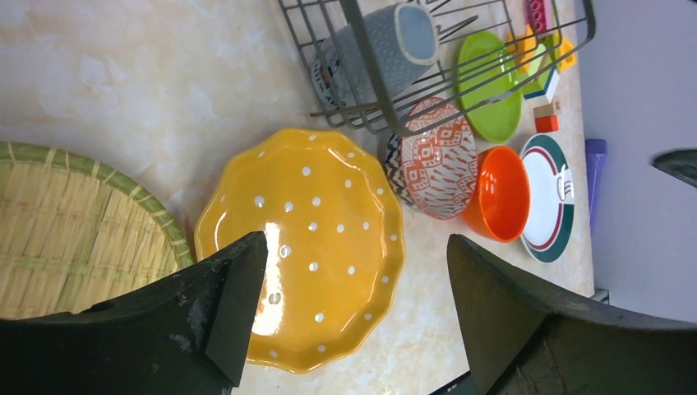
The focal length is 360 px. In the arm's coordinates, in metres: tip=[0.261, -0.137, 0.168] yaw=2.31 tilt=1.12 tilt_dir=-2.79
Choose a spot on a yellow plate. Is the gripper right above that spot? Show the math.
Yellow plate: at (303, 189)
Going straight down, the gripper lands at: (231, 241)
Offset right in the picture ≈ 0.055 m
Offset up in the picture ≈ 0.043 m
Picture right, in the arm's axes = (cos(yaw), sin(yaw)) = (cos(2.31), sin(2.31)) = (-0.674, 0.739)
Picture up, in the arm's axes = (-sin(yaw), cos(yaw)) = (-0.739, -0.674)
Move = offset right · picture right + offset up · picture up = 0.055 · (-0.674, 0.739) + 0.043 · (-0.739, -0.674) = (-0.069, 0.012) m
Goal = tip + move = (0.261, -0.137) + (-0.069, 0.012) = (0.192, -0.125) m
Length of the move = √((-0.069)² + 0.012²) = 0.070 m
Lined up (within 0.02 m)? 0.070 ≥ 0.02, so no
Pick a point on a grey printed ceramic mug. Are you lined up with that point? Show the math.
Grey printed ceramic mug: at (400, 26)
Going straight down, the gripper lands at: (231, 241)
Offset right in the picture ≈ 0.063 m
Offset up in the picture ≈ 0.137 m
Picture right, in the arm's axes = (cos(yaw), sin(yaw)) = (cos(2.31), sin(2.31)) = (-0.674, 0.739)
Picture up, in the arm's axes = (-sin(yaw), cos(yaw)) = (-0.739, -0.674)
Move = offset right · picture right + offset up · picture up = 0.063 · (-0.674, 0.739) + 0.137 · (-0.739, -0.674) = (-0.144, -0.046) m
Goal = tip + move = (0.261, -0.137) + (-0.144, -0.046) = (0.117, -0.183) m
Length of the move = √((-0.144)² + (-0.046)²) = 0.151 m
Lined up (within 0.02 m)? 0.151 ≥ 0.02, so no
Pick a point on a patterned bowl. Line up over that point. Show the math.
Patterned bowl: at (439, 151)
Going straight down, the gripper lands at: (231, 241)
Offset right in the picture ≈ 0.219 m
Offset up in the picture ≈ 0.098 m
Picture right, in the arm's axes = (cos(yaw), sin(yaw)) = (cos(2.31), sin(2.31)) = (-0.674, 0.739)
Picture up, in the arm's axes = (-sin(yaw), cos(yaw)) = (-0.739, -0.674)
Move = offset right · picture right + offset up · picture up = 0.219 · (-0.674, 0.739) + 0.098 · (-0.739, -0.674) = (-0.220, 0.096) m
Goal = tip + move = (0.261, -0.137) + (-0.220, 0.096) = (0.041, -0.041) m
Length of the move = √((-0.220)² + 0.096²) = 0.240 m
Lined up before the move (within 0.02 m)? 0.240 ≥ 0.02, so no
